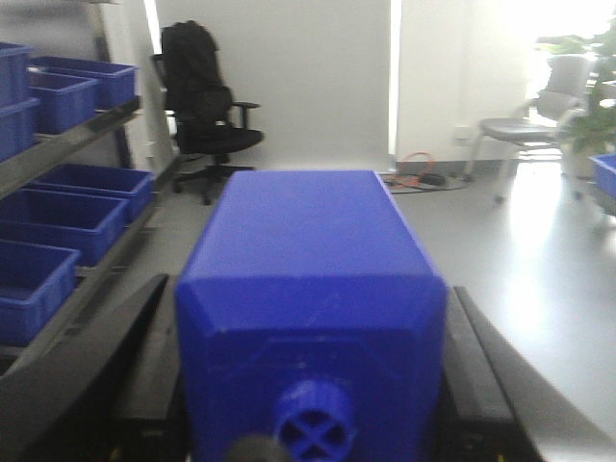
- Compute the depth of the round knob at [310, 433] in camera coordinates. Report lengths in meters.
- roughly 0.070 meters
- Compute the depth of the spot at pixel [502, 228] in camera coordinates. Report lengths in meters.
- roughly 2.569 meters
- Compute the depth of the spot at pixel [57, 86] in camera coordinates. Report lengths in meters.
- roughly 1.755 meters
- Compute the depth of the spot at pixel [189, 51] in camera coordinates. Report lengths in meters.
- roughly 2.913 meters
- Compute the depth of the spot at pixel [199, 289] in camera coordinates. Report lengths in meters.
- roughly 0.076 meters
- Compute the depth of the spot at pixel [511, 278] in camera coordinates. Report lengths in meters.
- roughly 2.112 meters
